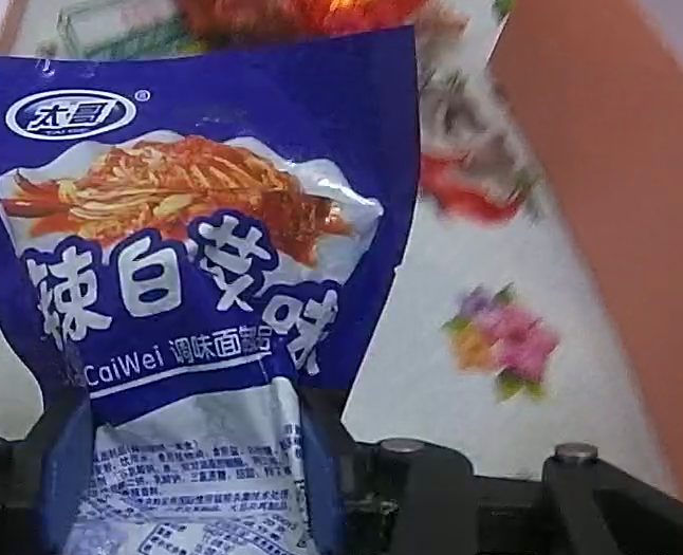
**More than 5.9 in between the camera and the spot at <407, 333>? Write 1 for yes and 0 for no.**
1

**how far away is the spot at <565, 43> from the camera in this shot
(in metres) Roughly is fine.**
0.39 m

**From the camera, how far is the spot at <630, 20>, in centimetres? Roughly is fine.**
34 cm

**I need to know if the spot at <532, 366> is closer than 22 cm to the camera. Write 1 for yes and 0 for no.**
0

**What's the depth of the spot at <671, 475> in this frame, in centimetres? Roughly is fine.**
33 cm

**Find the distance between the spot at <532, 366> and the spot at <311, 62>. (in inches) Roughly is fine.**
8 in

